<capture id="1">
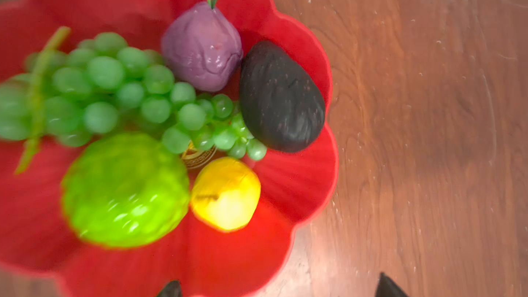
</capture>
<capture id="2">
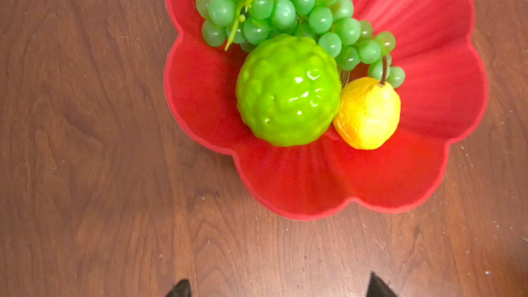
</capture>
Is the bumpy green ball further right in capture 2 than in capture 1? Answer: yes
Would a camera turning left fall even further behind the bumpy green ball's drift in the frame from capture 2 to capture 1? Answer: no
